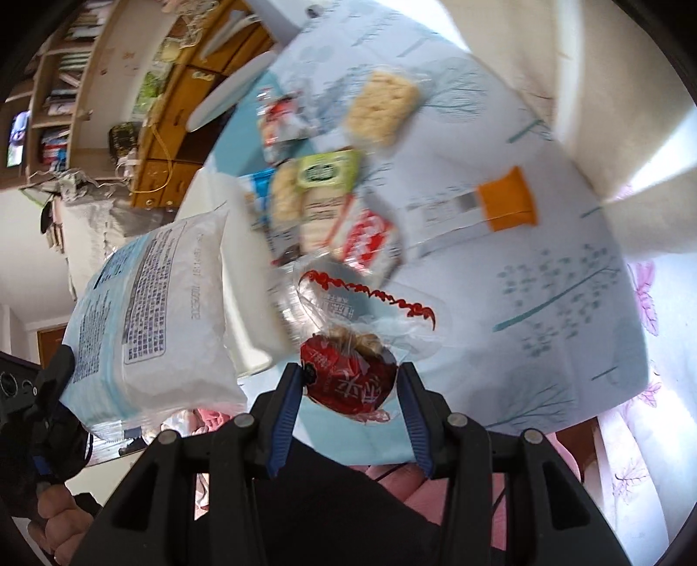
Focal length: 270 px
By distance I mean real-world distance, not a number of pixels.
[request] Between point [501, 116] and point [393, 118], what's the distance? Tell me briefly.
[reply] Around 10.5 centimetres, point to point.
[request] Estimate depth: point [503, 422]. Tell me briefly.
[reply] 20.6 centimetres.
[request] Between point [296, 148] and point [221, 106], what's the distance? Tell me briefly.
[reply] Approximately 24.8 centimetres.
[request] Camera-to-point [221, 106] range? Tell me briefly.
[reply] The depth is 37.1 centimetres.
